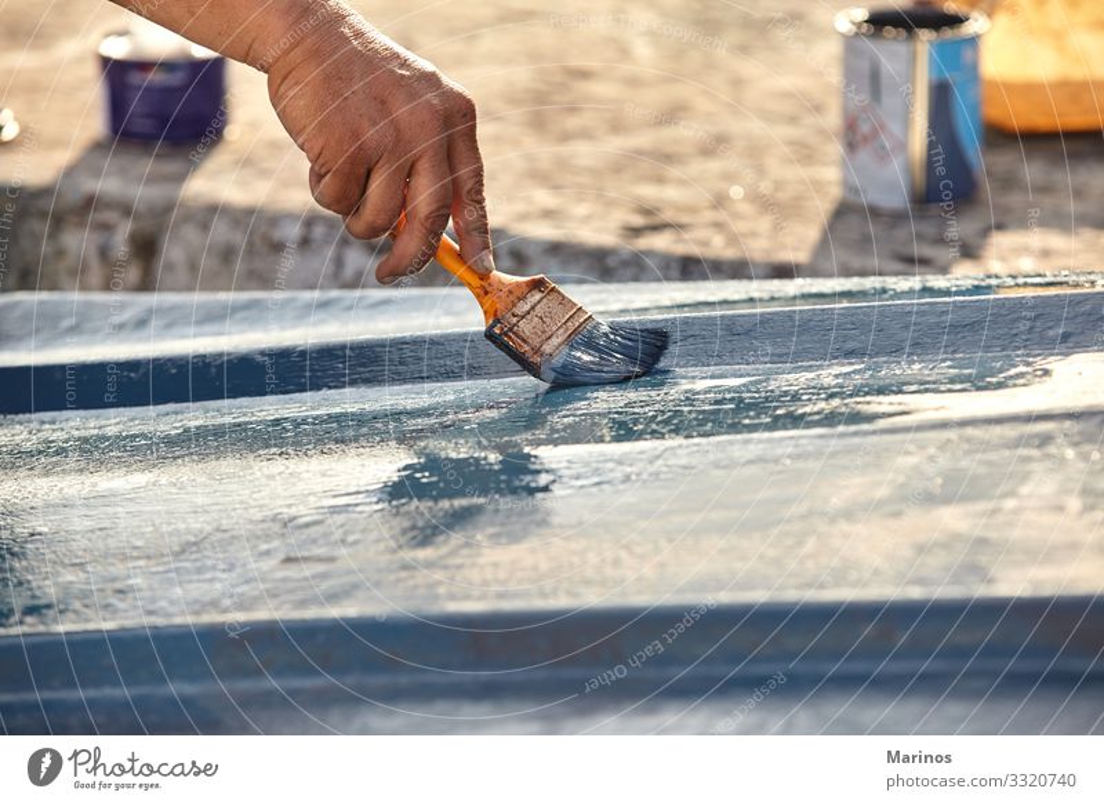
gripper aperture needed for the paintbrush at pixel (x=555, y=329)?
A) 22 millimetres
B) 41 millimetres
B) 41 millimetres

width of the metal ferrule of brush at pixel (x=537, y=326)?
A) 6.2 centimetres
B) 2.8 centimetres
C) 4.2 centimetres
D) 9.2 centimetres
C) 4.2 centimetres

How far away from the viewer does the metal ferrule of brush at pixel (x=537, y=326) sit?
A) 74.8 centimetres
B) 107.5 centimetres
B) 107.5 centimetres

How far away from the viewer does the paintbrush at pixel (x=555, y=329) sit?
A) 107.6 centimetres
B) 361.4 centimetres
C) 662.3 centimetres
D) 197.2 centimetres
A) 107.6 centimetres

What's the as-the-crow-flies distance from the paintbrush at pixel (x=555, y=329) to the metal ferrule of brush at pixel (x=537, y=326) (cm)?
0.9 centimetres

